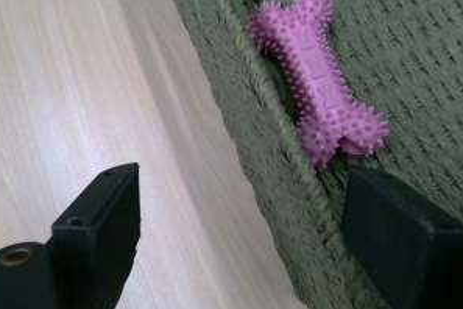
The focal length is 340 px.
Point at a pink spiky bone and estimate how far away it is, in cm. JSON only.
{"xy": [340, 124], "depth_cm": 19.8}
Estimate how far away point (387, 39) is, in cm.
23.9
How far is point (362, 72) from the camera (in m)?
0.234
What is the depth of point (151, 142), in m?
0.242
